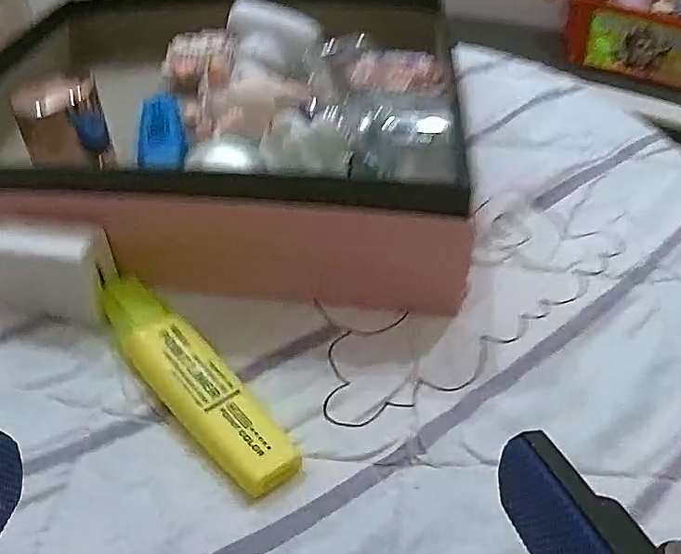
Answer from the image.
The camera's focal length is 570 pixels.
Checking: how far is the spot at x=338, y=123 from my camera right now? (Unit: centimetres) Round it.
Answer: 22 cm
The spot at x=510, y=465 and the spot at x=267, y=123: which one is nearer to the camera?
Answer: The spot at x=510, y=465
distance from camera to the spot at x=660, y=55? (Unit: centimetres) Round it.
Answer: 102 cm
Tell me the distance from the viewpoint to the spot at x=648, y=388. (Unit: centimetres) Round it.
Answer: 19 cm
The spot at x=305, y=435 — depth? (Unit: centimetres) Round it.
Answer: 18 cm
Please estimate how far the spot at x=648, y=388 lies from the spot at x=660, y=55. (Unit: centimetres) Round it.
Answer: 113 cm
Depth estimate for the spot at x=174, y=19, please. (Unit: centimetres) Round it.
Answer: 37 cm
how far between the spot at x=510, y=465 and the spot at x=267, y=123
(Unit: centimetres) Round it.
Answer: 17 cm
